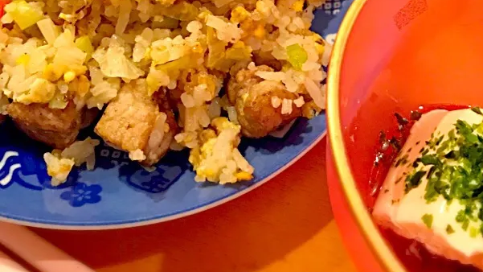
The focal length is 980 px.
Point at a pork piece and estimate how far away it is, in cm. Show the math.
Position in the image: (139, 122)
Endpoints: (118, 92), (162, 156)
Size in the image = √((162 − 118)² + (156 − 92)²) = 78 px
Actual size ≈ 2.3 cm
Depth = focal length × actual size ÷ size in the image = 980 × 2.3 ÷ 78 = 28.9 cm
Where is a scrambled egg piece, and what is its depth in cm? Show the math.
Position in the image: (221, 154)
Endpoints: (217, 118), (223, 183)
Size in the image = √((223 − 217)² + (183 − 118)²) = 65 px
Actual size ≈ 1.9 cm
Depth = focal length × actual size ÷ size in the image = 980 × 1.9 ÷ 65 = 28.6 cm
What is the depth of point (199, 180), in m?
0.287
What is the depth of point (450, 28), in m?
0.273
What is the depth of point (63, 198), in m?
0.282
